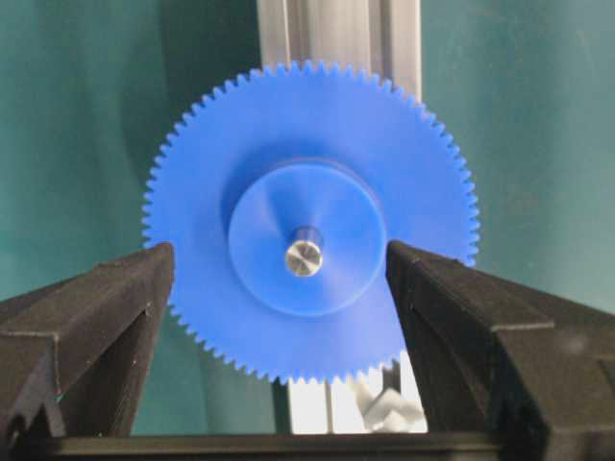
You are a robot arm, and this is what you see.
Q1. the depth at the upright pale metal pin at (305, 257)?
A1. Around 19.6 cm.

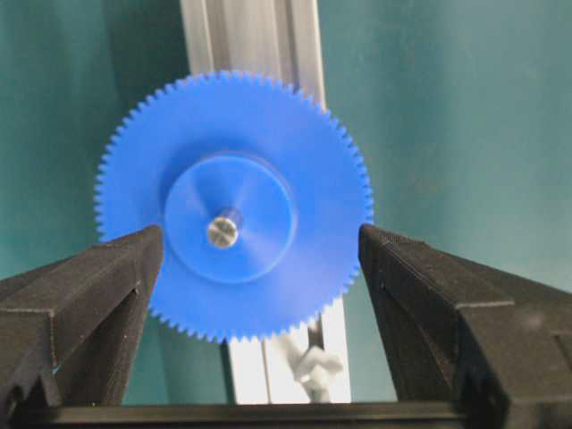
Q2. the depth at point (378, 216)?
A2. Around 30.1 cm.

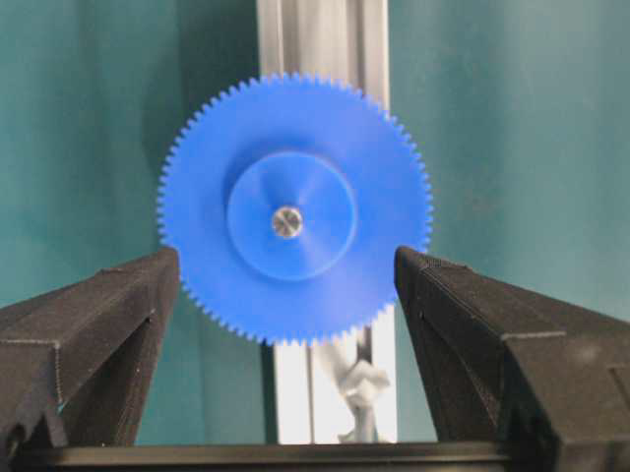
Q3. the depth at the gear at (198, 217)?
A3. Around 27.9 cm.

